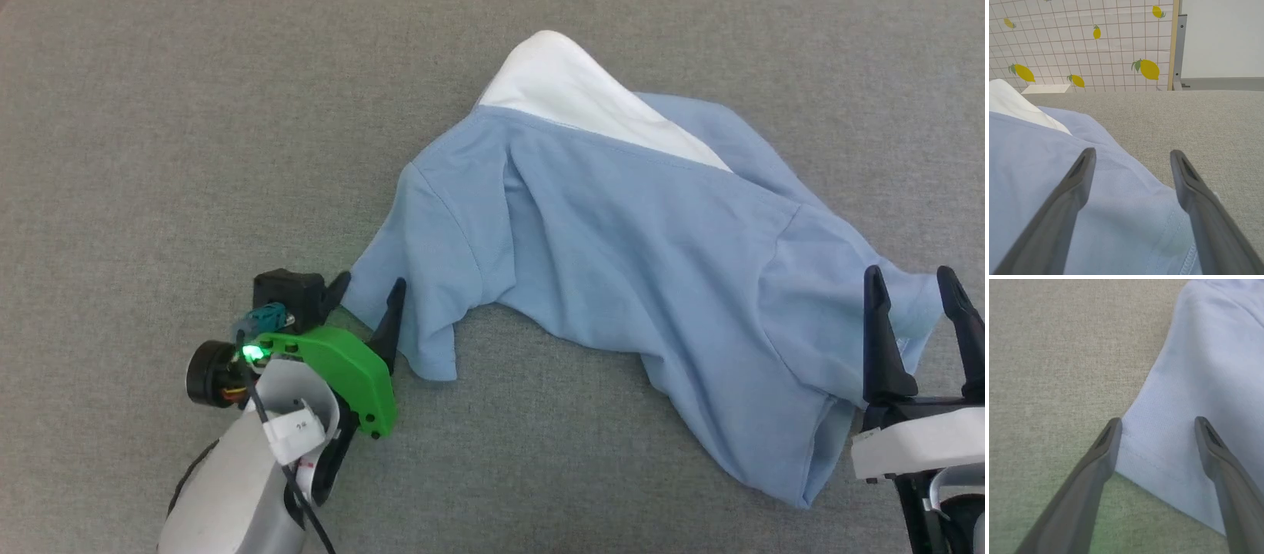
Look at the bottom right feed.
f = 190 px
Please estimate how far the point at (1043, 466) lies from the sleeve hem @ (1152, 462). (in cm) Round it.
6 cm
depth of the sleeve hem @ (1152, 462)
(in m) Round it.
0.10 m
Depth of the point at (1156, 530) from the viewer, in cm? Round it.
9 cm
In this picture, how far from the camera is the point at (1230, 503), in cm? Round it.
6 cm
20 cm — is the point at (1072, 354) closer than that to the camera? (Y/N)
Y
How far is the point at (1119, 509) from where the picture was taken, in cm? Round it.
10 cm
